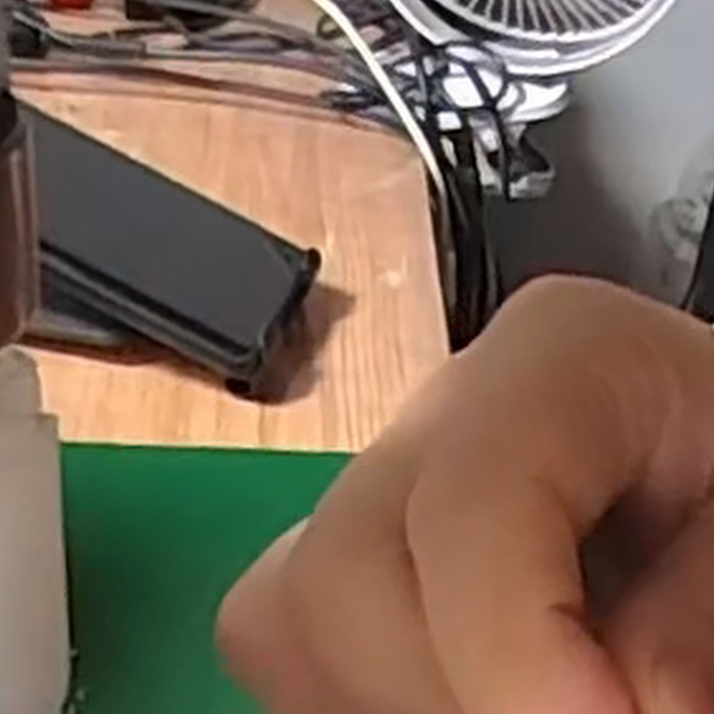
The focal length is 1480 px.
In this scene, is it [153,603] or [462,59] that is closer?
[153,603]

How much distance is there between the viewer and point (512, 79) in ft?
2.253

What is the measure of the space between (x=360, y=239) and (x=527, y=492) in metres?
0.437

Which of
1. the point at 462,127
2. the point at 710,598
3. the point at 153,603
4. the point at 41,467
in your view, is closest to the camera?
the point at 41,467

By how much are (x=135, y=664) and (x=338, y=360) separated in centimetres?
15.7

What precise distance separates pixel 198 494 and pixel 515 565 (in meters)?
0.304

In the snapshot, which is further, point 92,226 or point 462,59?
point 462,59

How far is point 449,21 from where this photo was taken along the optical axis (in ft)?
2.378

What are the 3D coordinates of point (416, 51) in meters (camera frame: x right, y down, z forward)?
(0.028, -0.146, 0.701)

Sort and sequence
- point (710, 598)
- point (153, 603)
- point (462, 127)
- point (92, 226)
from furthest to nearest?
point (462, 127), point (92, 226), point (153, 603), point (710, 598)

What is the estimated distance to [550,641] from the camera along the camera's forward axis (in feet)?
0.499

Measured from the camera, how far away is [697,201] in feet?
4.874

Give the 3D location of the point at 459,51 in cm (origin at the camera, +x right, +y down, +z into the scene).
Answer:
(4.9, -14.4, 69.5)

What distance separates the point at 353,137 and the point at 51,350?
211 millimetres

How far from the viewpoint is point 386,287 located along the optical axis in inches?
22.21

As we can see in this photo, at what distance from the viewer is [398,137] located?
2.166 ft

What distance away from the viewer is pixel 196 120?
0.673 meters

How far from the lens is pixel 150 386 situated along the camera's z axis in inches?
19.64

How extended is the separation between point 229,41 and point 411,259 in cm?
20.1

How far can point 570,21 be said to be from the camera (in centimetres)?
69.7

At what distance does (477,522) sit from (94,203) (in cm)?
39.3

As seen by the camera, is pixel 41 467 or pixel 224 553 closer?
pixel 41 467

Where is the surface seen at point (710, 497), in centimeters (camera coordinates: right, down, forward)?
(4.5, 1.8, 18.9)
